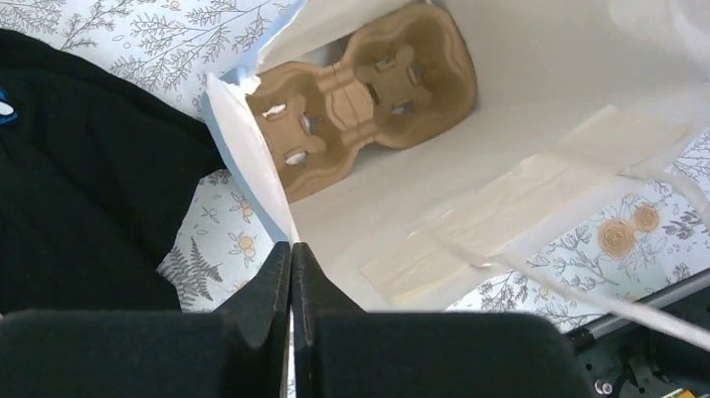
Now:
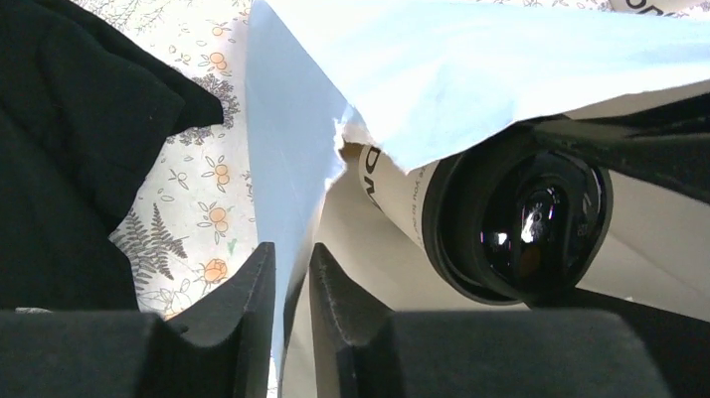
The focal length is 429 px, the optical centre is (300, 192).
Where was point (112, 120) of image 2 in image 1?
[151, 174]
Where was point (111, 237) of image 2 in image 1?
[159, 269]
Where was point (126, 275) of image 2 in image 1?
[174, 299]
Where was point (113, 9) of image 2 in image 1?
[143, 72]
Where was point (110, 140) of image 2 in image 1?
[151, 191]
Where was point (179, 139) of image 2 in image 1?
[208, 180]
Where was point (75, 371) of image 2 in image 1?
on the gripper
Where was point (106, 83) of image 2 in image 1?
[144, 143]
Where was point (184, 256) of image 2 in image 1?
[220, 280]
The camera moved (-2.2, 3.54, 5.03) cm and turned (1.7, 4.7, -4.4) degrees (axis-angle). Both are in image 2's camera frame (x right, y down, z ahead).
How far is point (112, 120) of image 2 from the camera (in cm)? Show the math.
Match in image 1: (151, 174)
Lens distortion: small
Without the rotation = (151, 174) rotated by (-1.7, -4.7, 4.4) degrees = (112, 173)
Shift in y = 173 − 120 = 53 px
Pixels from centre = 173 − 192 = -19 px
Depth = (focal length × move down − pixels from centre × move ahead) ÷ shift = (429 × 3.54 − (-19) × 5.03) ÷ 53 = (1518.66 − (-95.57)) ÷ 53 = 1614.23 ÷ 53 = 30.5 cm
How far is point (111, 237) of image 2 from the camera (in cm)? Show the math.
Match in image 1: (159, 269)
Lens distortion: small
Without the rotation = (159, 269) rotated by (-1.7, -4.7, 4.4) degrees = (112, 272)
Shift in y = 272 − 237 = 35 px
Pixels from centre = 272 − 192 = 80 px
Depth = (focal length × move down − pixels from centre × move ahead) ÷ shift = (429 × 3.54 − 80 × 5.03) ÷ 35 = (1518.66 − 402.4) ÷ 35 = 1116.26 ÷ 35 = 31.9 cm
